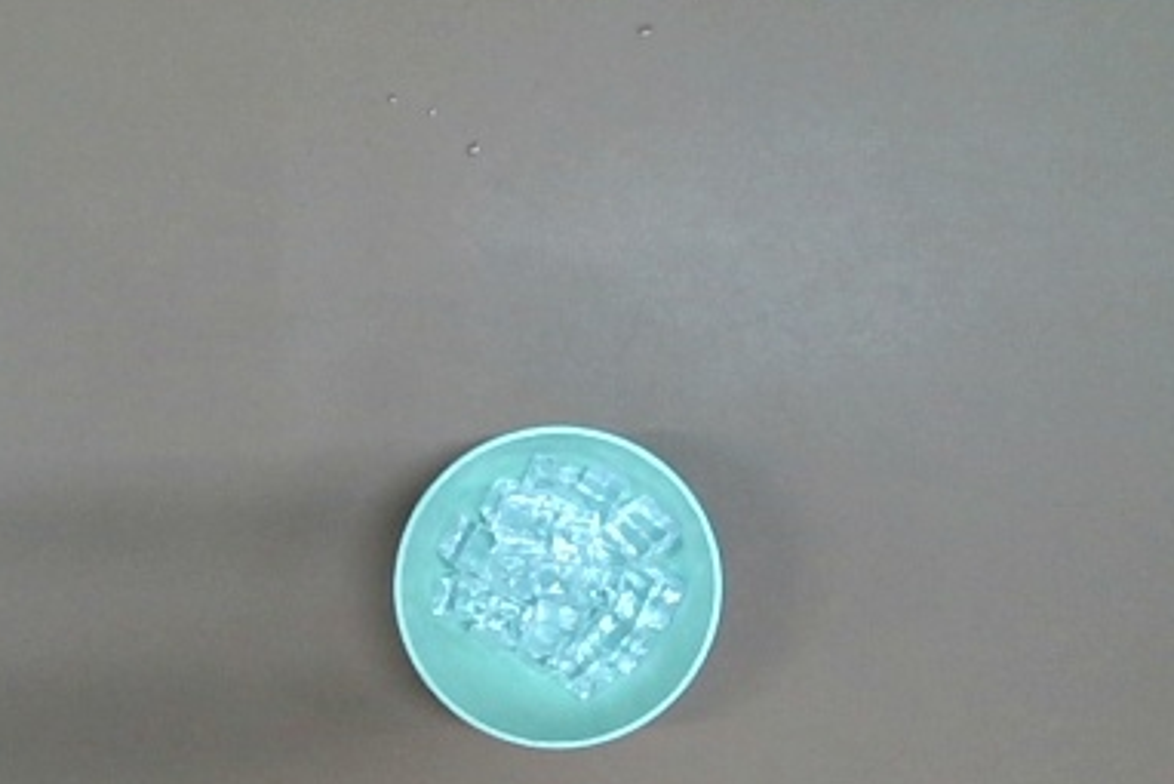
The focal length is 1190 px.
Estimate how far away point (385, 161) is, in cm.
51.3
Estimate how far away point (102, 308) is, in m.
0.52
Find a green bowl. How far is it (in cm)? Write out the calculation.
Position in the image: (493, 690)
Opposite edges: (443, 472), (671, 700)
Span in pixels = √((671 - 443)² + (700 - 472)²) = 322 px
Physical span ≈ 13.5 cm
Distance from the camera = focal length · physical span / span in pixels = 1190 · 13.5 / 322 = 49.9 cm
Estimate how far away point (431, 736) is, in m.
0.55
